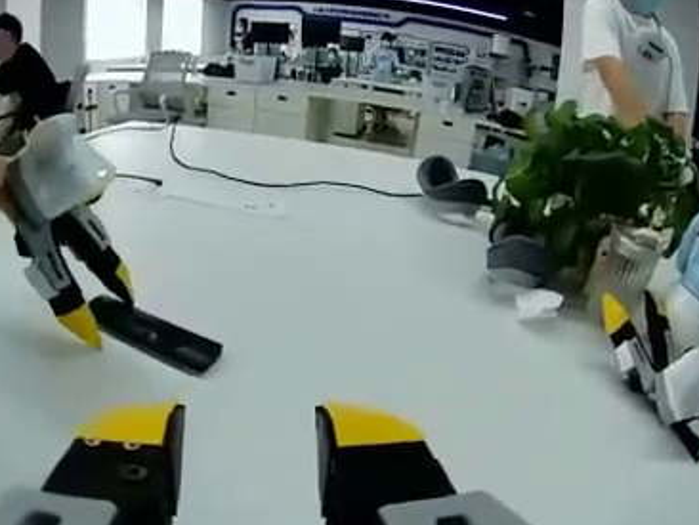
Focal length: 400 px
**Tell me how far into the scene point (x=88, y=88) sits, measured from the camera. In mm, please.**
2714 millimetres

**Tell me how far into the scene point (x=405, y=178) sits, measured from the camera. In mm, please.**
963 millimetres

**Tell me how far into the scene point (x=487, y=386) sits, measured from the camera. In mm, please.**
373 millimetres

